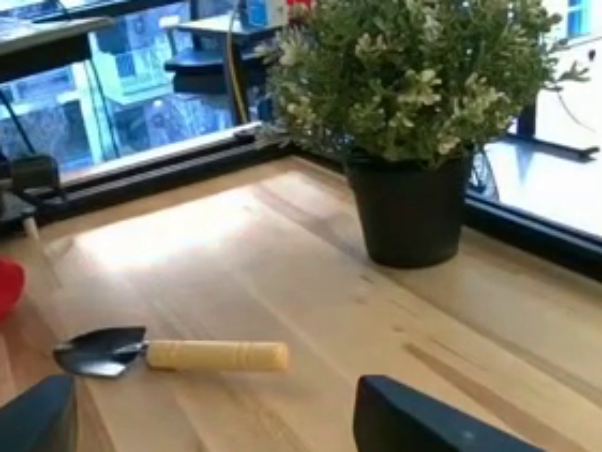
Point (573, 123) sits 353.6 cm from the camera.
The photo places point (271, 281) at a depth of 52.7 cm.
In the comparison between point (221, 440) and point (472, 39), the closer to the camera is point (221, 440).
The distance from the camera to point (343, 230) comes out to 60.5 cm.
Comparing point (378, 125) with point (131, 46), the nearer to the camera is point (378, 125).
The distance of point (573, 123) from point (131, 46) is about 215.5 cm.
